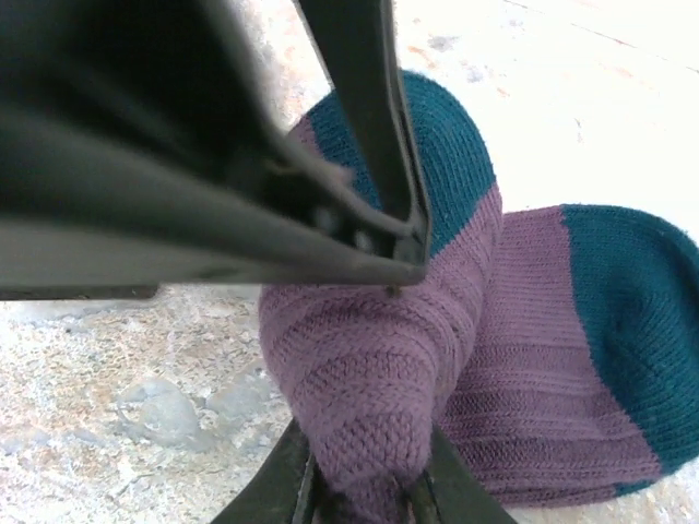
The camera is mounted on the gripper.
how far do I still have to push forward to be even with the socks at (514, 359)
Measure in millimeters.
23
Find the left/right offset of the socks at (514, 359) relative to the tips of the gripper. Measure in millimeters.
right 42
